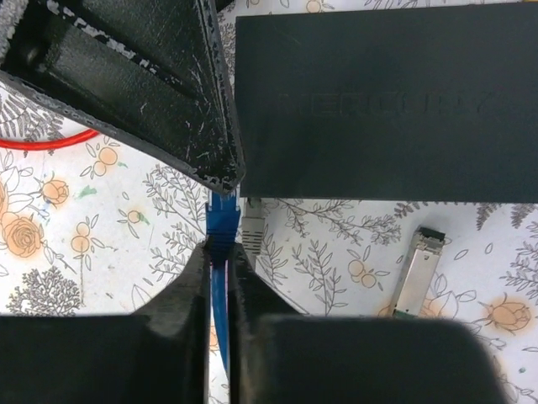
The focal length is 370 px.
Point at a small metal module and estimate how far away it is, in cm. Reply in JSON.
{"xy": [429, 239], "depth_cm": 19.9}
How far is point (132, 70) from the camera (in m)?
0.10
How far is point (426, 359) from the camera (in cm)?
3.2
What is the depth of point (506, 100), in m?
0.18
